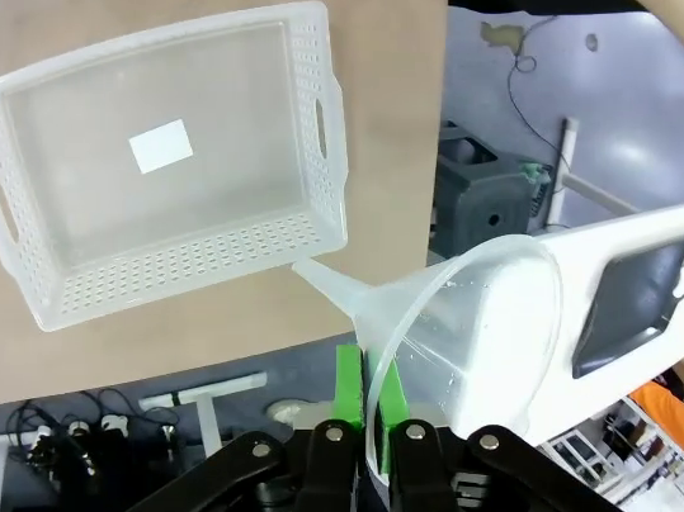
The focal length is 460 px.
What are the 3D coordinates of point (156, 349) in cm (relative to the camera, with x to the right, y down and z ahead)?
(-20.6, 10.3, 47.6)

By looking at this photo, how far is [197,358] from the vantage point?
1.651 ft

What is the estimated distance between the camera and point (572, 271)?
0.692m

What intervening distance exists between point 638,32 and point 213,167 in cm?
211.5

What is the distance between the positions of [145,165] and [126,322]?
0.567 feet

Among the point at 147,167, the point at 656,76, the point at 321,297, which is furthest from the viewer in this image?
the point at 656,76

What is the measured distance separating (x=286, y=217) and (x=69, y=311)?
22.7 centimetres

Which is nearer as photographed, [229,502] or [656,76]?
[229,502]

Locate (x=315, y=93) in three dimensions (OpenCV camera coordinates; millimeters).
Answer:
(-23, -136, 367)

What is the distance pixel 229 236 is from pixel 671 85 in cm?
245.9

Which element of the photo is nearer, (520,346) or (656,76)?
(520,346)

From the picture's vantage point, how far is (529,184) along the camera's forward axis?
119.0 cm

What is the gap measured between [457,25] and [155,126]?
1.261 meters

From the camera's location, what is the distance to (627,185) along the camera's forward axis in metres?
2.032

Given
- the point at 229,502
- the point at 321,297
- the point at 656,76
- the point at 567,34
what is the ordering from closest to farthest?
the point at 229,502, the point at 321,297, the point at 567,34, the point at 656,76

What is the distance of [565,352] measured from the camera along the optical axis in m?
0.800

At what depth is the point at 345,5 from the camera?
38.0 cm

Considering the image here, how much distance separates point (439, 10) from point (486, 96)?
3.882 ft

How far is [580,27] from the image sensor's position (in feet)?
4.917

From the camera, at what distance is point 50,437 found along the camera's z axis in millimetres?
1331

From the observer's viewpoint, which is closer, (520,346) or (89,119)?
(520,346)

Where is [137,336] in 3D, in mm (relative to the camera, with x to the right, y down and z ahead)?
(-222, 87, 460)

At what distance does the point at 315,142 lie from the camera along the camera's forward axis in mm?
408
